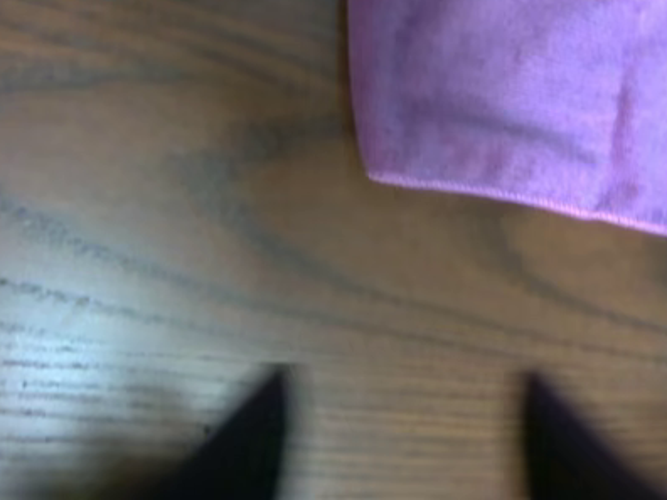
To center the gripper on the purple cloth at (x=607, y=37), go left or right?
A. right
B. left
A. right
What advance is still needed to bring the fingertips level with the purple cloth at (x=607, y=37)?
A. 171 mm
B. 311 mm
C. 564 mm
A. 171 mm
